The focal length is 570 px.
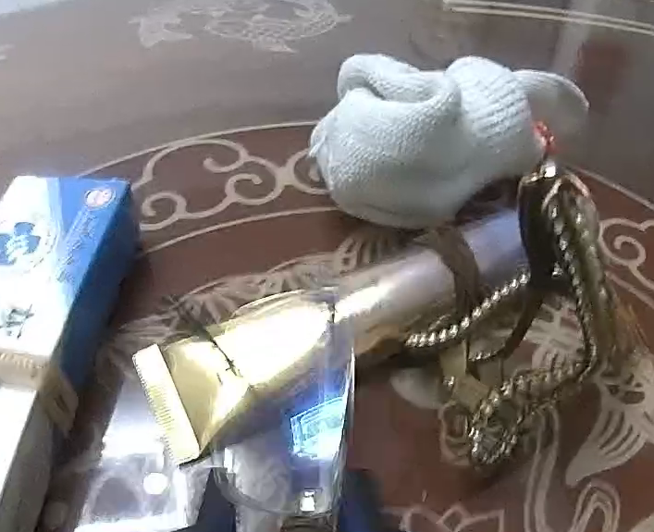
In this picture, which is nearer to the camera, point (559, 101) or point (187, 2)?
point (559, 101)

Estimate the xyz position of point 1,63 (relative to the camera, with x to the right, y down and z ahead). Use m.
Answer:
(-0.179, -0.121, 0.269)

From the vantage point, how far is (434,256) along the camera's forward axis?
15.4 centimetres

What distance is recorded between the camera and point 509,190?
0.20m

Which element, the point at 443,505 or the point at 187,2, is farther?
the point at 187,2

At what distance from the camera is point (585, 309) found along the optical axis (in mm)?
111

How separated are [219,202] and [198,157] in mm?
27

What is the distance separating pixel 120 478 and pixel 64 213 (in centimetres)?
7.6

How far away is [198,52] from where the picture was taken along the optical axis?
0.27 m

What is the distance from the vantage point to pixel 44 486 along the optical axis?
0.390 ft

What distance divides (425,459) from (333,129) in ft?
0.32

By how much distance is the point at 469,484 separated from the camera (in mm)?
131

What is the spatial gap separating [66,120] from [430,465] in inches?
7.98

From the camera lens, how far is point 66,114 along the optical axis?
0.754 feet

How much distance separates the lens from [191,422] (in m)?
0.13

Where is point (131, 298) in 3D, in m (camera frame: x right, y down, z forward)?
(-0.058, 0.009, 0.163)

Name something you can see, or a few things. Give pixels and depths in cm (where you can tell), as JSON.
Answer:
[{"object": "clear plastic packet", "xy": [296, 488]}, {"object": "gold chain clip", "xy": [555, 331]}, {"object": "gold tube", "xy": [259, 364], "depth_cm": 14.2}, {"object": "white sock", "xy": [424, 137], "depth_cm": 15.1}]

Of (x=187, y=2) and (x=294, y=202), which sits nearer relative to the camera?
(x=294, y=202)
